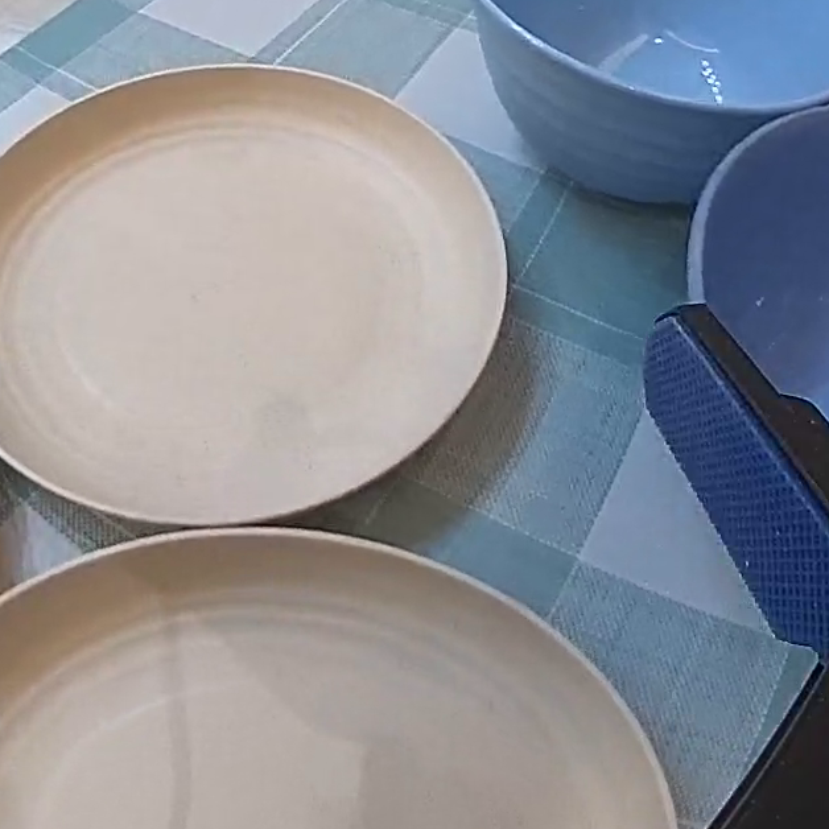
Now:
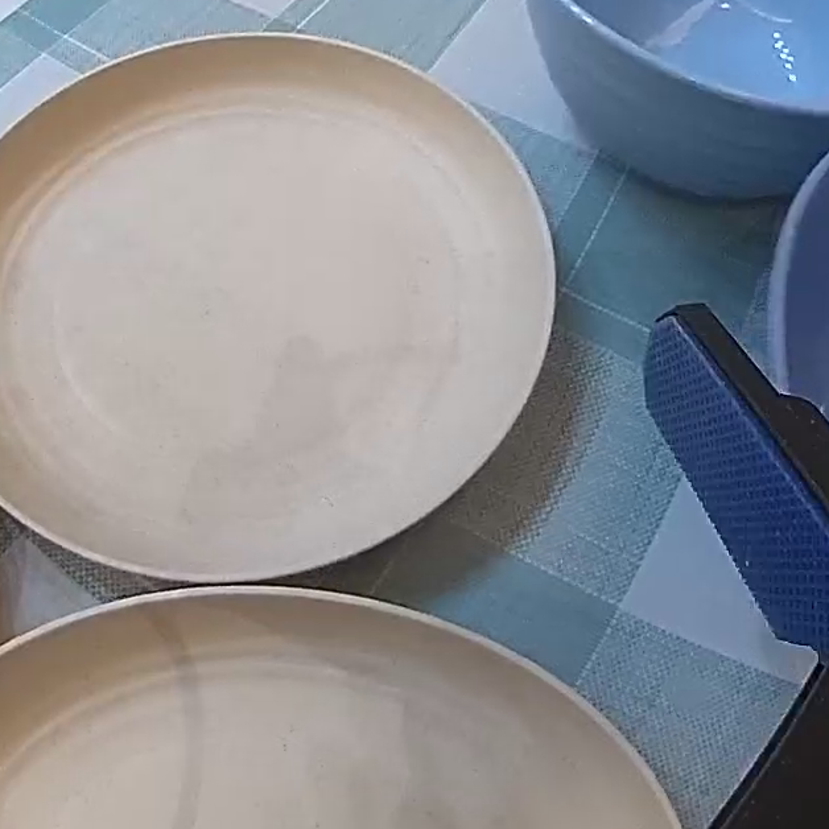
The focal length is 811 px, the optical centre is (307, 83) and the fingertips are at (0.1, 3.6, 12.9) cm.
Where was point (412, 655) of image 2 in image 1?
[393, 599]
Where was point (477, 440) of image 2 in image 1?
[436, 410]
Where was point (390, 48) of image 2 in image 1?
[358, 78]
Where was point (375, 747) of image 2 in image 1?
[361, 689]
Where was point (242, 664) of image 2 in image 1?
[228, 610]
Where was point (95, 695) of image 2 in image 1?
[89, 644]
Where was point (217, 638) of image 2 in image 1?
[207, 580]
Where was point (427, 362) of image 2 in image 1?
[392, 345]
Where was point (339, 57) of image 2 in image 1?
[313, 86]
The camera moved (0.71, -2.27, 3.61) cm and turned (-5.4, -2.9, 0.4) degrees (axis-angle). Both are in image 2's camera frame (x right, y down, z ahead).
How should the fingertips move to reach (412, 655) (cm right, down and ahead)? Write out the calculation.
Same point in image 1: (393, 599)
Lens distortion: too large to triangulate
Depth ≈ 16.5 cm
Right of the camera ≈ 2.6 cm
Down from the camera ≈ 14.4 cm
From the fingertips = (right, down, depth) - fingertips = (2.6, 14.4, 16.5) - (0.1, 3.6, 12.9) = (2.5, 10.8, 3.6) cm
Would closing now pinch that exact spot? no
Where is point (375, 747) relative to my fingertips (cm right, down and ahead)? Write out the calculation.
Same point in image 1: (361, 689)
Lens distortion: too large to triangulate
Depth ≈ 15.6 cm
Right of the camera ≈ 1.8 cm
Down from the camera ≈ 17.1 cm
From the fingertips = (right, down, depth) - fingertips = (1.8, 17.1, 15.6) - (0.1, 3.6, 12.9) = (1.7, 13.5, 2.7) cm
Would closing now pinch that exact spot? no
